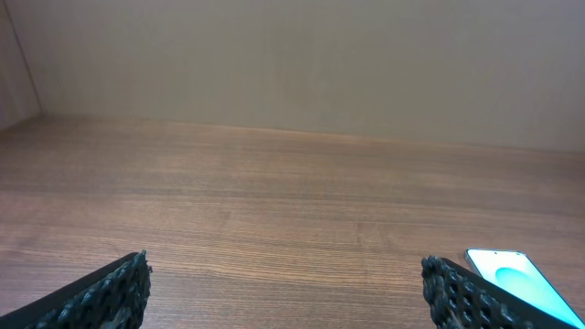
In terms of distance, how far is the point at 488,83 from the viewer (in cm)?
57.2

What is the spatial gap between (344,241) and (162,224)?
22.1cm

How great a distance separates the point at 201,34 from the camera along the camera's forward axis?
54.9cm

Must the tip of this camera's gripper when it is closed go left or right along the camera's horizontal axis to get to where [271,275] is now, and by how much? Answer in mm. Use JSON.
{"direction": "left", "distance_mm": 22}

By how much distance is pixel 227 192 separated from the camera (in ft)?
1.397

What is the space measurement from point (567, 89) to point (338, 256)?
23.38 inches

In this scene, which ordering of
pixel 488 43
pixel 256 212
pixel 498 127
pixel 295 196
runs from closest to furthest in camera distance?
pixel 256 212
pixel 295 196
pixel 488 43
pixel 498 127

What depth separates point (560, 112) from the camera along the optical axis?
0.596 m

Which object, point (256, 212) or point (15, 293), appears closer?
point (15, 293)

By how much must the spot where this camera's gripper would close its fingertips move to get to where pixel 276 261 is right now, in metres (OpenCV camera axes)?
(-0.017, 0.071, 0.225)

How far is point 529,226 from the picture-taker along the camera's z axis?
40.3cm

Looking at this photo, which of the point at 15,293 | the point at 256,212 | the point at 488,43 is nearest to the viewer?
the point at 15,293

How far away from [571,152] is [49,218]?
944mm

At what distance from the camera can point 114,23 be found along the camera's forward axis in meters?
0.545

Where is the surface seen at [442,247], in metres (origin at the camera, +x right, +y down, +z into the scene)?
(0.182, 0.099, 0.358)

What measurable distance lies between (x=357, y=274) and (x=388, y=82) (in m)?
0.403

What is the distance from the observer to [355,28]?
0.534 m

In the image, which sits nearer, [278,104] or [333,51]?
[333,51]

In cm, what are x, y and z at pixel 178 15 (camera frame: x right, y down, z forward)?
(-20.8, -27.3, 53.4)

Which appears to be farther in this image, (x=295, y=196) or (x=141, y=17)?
(x=141, y=17)

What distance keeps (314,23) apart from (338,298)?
45.6cm

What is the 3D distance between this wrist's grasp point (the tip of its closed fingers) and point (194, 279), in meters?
0.236

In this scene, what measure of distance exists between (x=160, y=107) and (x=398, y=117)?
0.498m

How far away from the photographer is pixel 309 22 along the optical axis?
1.744ft

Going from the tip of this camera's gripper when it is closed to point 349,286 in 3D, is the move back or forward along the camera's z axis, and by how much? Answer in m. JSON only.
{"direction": "forward", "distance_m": 0.204}

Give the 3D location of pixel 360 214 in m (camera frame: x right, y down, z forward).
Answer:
(0.091, 0.066, 0.402)

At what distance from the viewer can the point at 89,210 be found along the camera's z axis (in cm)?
37.1
